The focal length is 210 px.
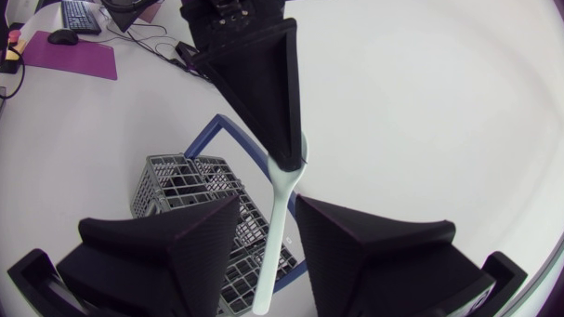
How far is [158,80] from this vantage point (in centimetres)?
61.1

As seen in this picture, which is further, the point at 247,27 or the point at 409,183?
the point at 409,183

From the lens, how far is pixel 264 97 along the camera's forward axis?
0.107 m

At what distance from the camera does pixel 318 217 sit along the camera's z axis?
9.9 centimetres

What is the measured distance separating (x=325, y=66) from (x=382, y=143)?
0.360 meters

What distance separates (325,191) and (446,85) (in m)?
0.602

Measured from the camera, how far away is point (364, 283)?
0.167 ft

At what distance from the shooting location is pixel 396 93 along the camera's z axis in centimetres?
63.6

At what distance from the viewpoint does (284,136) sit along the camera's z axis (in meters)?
0.117

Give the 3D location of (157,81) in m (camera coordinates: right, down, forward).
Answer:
(-0.429, -0.263, 0.604)

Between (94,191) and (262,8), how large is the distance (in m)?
0.348

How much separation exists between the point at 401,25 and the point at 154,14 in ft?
6.857

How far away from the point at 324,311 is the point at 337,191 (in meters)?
0.689

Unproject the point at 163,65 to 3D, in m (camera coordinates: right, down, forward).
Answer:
(-0.492, -0.385, 0.723)

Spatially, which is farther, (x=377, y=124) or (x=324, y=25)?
(x=324, y=25)

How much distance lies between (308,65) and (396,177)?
539 mm

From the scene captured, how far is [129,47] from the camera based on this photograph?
60.2cm

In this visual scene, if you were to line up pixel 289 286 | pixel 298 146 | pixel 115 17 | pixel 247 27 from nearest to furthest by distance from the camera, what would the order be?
pixel 247 27, pixel 298 146, pixel 289 286, pixel 115 17

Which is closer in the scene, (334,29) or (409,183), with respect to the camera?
(409,183)

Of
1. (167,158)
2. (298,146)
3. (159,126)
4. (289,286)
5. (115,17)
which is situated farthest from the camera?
(115,17)

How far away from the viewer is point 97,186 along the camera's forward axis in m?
0.242

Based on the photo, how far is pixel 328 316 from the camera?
0.077 metres

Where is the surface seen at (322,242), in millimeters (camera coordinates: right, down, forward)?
(19, 38, 89)
